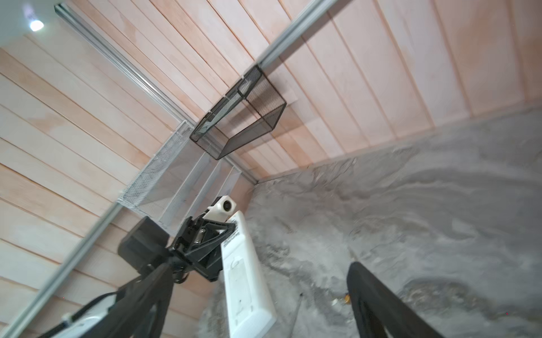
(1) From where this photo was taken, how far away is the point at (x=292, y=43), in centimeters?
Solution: 47.0 centimeters
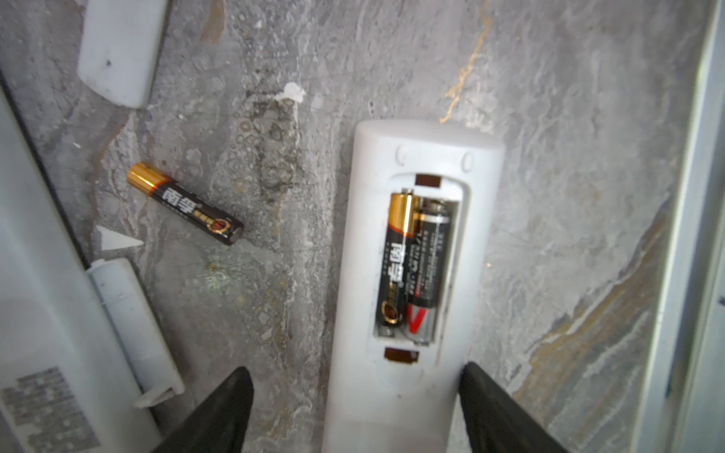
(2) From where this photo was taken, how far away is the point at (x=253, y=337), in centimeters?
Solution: 11.0 centimeters
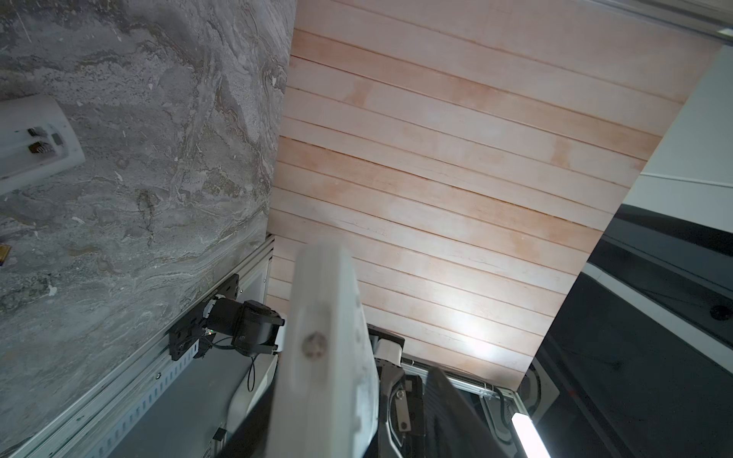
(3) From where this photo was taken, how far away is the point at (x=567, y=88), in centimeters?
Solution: 61.7 centimeters
